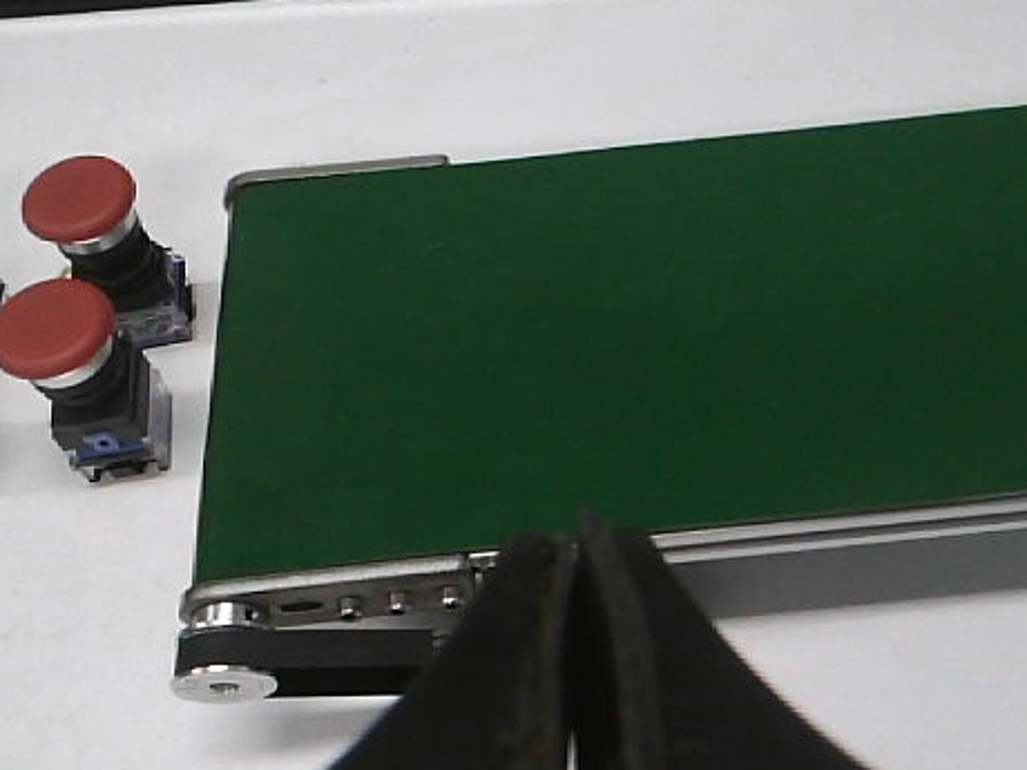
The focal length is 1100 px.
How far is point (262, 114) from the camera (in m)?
0.502
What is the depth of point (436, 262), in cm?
36.6
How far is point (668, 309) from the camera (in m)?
0.352
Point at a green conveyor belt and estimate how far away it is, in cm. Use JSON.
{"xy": [876, 313], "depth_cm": 34.8}
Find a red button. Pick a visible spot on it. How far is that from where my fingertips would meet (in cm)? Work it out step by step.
Where the fingertips would meet: at (565, 669), depth ≈ 11.6 cm
Red button: at (79, 199), depth ≈ 37.8 cm
Ahead = object depth − fingertip depth = 37.8 − 11.6 = 26.2 cm
Right of the fingertips ≈ -16.7 cm
Down from the fingertips ≈ -8.7 cm
Distance = √(ahead² + right² + down²) = √(26.2² + (-16.7)² + (-8.7)²) = 32.3 cm
